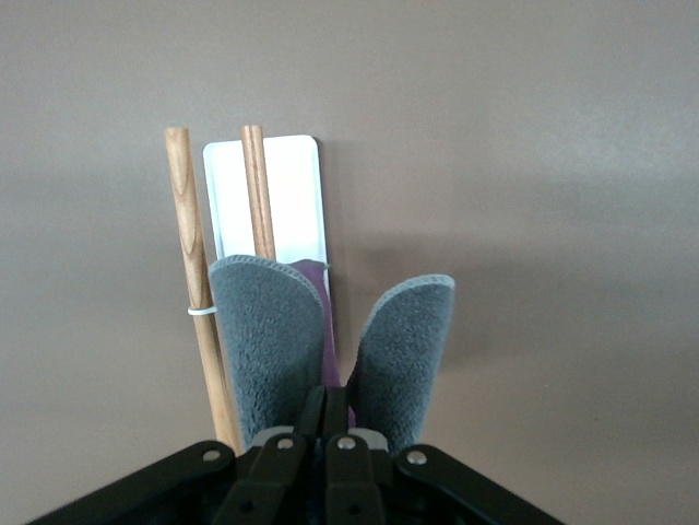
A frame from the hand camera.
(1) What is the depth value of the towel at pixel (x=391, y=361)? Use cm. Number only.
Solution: 18.9
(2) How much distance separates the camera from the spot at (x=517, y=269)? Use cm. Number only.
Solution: 38.8
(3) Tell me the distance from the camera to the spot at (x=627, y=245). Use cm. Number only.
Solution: 37.3
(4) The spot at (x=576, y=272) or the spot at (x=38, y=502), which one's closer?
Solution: spot at (x=576, y=272)
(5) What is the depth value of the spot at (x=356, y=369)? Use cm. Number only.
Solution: 20.1
